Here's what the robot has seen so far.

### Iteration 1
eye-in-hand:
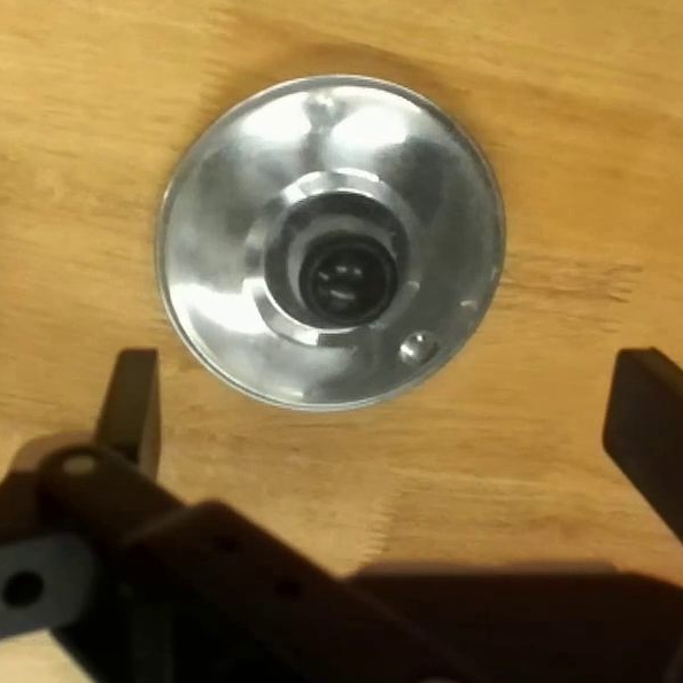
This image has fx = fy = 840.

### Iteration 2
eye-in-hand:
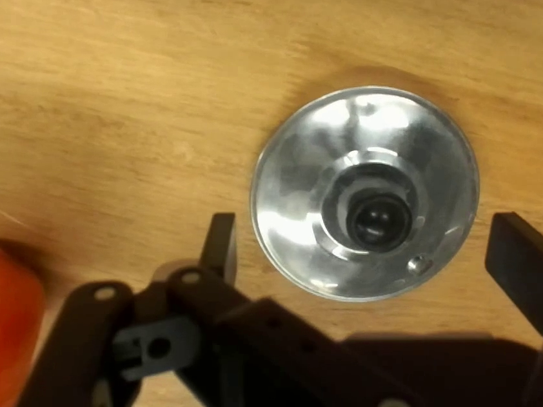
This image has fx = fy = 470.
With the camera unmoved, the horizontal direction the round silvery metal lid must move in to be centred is left.

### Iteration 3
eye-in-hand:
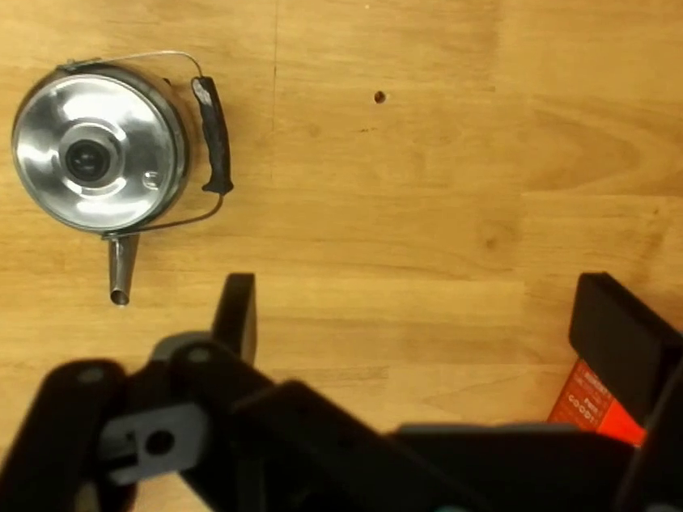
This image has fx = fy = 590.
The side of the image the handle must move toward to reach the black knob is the left.
